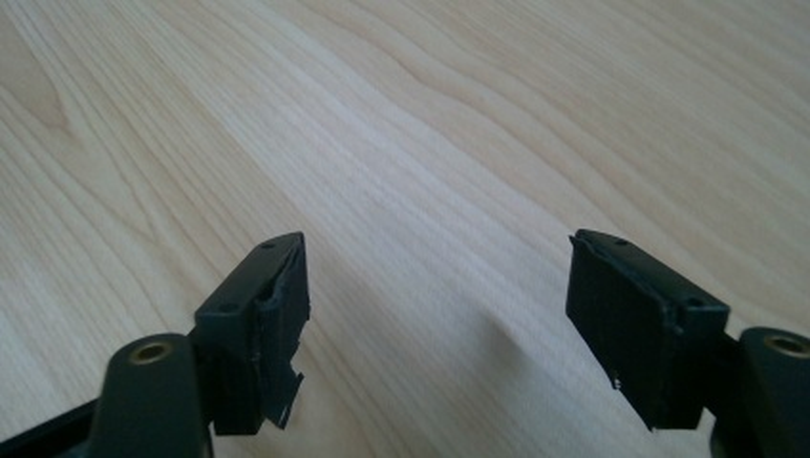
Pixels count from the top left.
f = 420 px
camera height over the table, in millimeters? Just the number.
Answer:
120
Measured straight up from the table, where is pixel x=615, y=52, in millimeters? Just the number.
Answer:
0
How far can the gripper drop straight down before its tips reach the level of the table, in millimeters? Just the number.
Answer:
17
